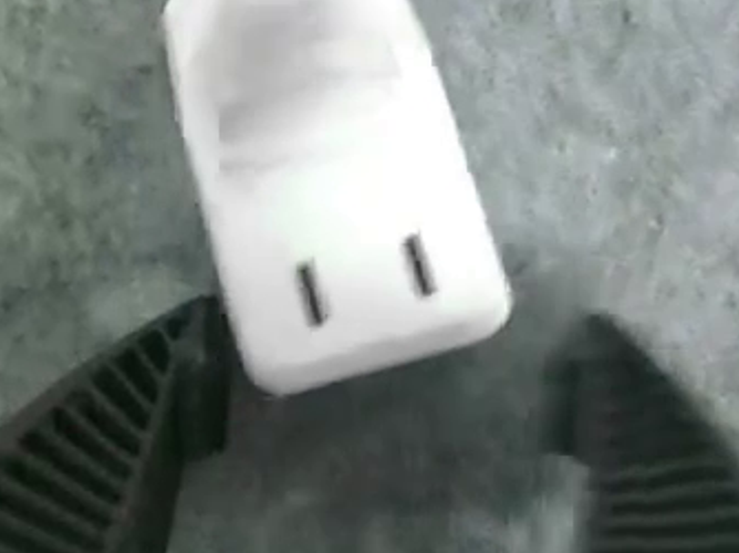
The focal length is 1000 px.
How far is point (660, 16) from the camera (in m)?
0.146
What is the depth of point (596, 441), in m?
0.100
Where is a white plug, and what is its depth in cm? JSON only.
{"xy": [341, 206], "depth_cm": 11.0}
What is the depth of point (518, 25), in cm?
14.3
